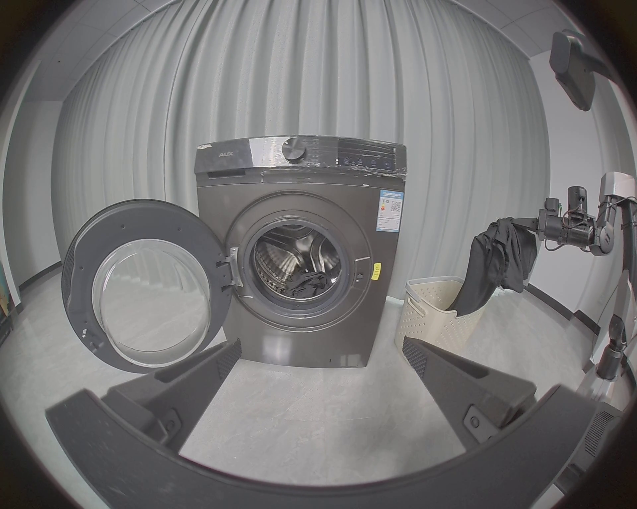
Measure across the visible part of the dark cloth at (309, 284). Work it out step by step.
Real size: about 16.1 cm
Opposite edges: (286, 284), (326, 284)
Size in the image = 326 - 286 = 40 px
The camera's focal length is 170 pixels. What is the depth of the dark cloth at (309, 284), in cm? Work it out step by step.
Depth = focal length * real size / size in the image = 170 * 16.1 / 40 = 68.4 cm
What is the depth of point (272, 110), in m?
0.768
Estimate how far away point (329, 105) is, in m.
0.765
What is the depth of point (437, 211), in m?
0.964
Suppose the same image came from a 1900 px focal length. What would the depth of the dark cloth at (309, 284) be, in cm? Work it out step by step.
Depth = focal length * real size / size in the image = 1900 * 16.1 / 40 = 764.8 cm
